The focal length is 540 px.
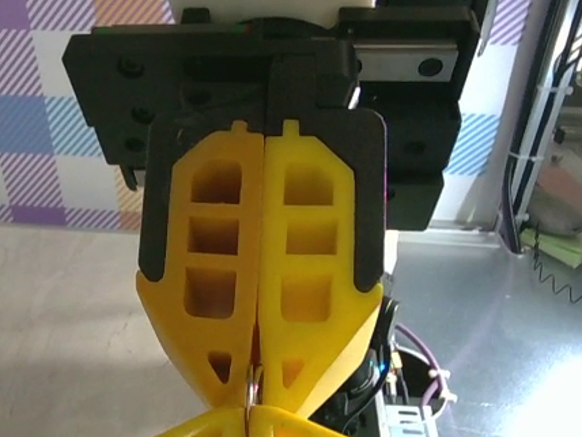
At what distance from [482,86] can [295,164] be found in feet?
2.119

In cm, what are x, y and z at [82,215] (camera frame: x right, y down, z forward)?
(-32.6, -0.4, 80.9)

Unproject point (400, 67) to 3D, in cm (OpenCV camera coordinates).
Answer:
(2.7, -3.8, 13.9)

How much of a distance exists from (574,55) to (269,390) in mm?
678

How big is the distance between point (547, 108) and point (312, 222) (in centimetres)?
66.1

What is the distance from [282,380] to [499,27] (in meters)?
0.660

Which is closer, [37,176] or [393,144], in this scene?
[393,144]

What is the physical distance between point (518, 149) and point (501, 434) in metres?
0.376

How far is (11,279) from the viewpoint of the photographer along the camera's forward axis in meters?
0.621

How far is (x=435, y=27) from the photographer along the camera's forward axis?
0.135 m

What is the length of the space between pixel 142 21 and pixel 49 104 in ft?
0.596

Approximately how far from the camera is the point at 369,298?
10.7 cm

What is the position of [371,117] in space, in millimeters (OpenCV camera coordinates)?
(17, -22, 118)

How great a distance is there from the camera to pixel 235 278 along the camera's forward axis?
108 millimetres

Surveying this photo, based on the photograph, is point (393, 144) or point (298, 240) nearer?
point (298, 240)

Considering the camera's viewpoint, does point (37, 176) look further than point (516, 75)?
Yes

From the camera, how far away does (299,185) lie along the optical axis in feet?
0.387

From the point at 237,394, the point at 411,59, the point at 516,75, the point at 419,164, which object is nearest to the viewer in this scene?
the point at 237,394

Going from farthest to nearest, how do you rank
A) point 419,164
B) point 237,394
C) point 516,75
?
point 516,75 → point 419,164 → point 237,394

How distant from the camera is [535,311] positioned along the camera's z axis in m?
0.631

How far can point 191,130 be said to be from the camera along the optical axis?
4.59 inches

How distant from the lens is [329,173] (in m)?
0.114

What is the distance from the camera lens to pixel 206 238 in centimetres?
11.3
